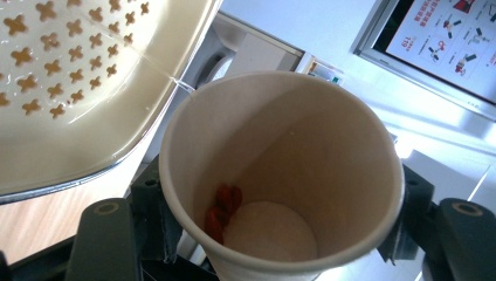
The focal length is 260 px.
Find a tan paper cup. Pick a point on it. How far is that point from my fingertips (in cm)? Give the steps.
Where the fingertips would meet: at (267, 155), depth ≈ 11.2 cm
Tan paper cup: at (270, 132), depth ≈ 12.2 cm
Forward = object depth − fingertip depth = 12.2 − 11.2 = 1.0 cm
Right of the fingertips ≈ 0.2 cm
Down from the fingertips ≈ -1.0 cm
Distance = √(forward² + right² + down²) = √(1.0² + 0.2² + (-1.0)²) = 1.4 cm
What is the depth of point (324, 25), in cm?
142.1
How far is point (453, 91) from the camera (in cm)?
132.2
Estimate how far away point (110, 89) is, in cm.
13.9
